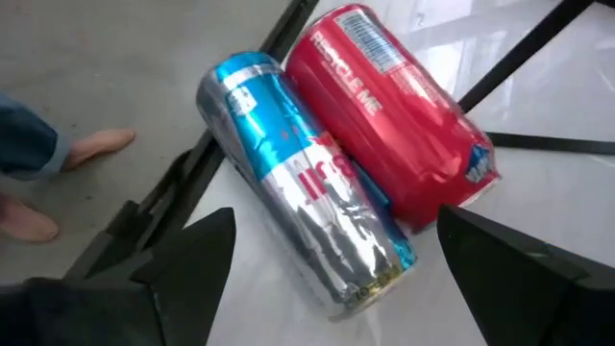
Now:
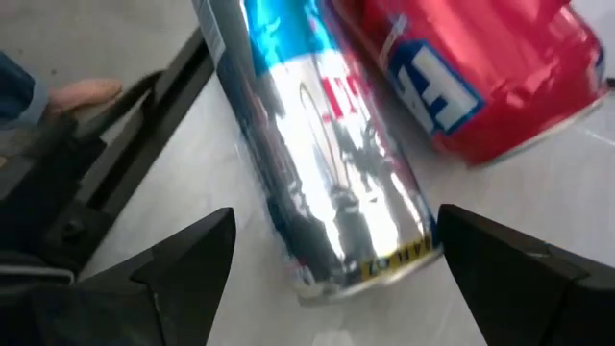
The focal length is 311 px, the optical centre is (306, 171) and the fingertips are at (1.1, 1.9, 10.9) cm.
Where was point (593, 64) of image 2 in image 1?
[482, 158]
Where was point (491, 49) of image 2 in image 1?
[414, 147]
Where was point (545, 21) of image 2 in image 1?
[449, 128]
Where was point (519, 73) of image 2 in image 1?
[435, 163]
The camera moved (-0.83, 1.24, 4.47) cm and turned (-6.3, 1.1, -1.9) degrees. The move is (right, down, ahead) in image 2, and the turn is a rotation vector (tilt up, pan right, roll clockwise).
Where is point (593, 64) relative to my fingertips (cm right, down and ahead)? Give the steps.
Match in image 1: (482, 158)
Lens distortion: small
With the camera's turn undone = (482, 158) rotated by (6.3, -1.1, 1.9) degrees = (477, 130)
Disparity in x = 477 − 593 = -116 px
Pixels from centre = 477 − 306 = 171 px
Depth = (focal length × move right − pixels from centre × move ahead) ÷ disparity = (311 × (-0.83) − 171 × 4.47) ÷ (-116) = (-258.13 − 764.37) ÷ (-116) = -1022.5 ÷ (-116) = 8.8 cm
Right of the camera = (x − centre x) × depth ÷ focal length = (593 − 306) × 8.8 ÷ 311 = 8.1 cm
Down from the camera = (y − centre y) × depth ÷ focal length = (64 − 171) × 8.8 ÷ 311 = -3.0 cm
Offset = (right, down, depth) − fingertips = (8.1, -3.0, 8.8) − (1.1, 1.9, 10.9) = (7.0, -4.9, -2.1) cm
Between the fingers? no
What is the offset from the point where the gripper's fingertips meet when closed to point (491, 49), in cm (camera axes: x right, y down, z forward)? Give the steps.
Match in image 1: (414, 147)
Lens distortion: small
With the camera's turn undone = (414, 147) rotated by (6.3, -1.1, 1.9) degrees = (410, 116)
Disparity in x = 410 − 491 = -81 px
Pixels from centre = 410 − 306 = 104 px
Depth = (focal length × move right − pixels from centre × move ahead) ÷ disparity = (311 × (-0.83) − 104 × 4.47) ÷ (-81) = (-258.13 − 464.88) ÷ (-81) = -723.01 ÷ (-81) = 8.9 cm
Right of the camera = (x − centre x) × depth ÷ focal length = (491 − 306) × 8.9 ÷ 311 = 5.3 cm
Down from the camera = (y − centre y) × depth ÷ focal length = (49 − 171) × 8.9 ÷ 311 = -3.5 cm
Offset = (right, down, depth) − fingertips = (5.3, -3.5, 8.9) − (1.1, 1.9, 10.9) = (4.2, -5.4, -2.0) cm
Between the fingers? no
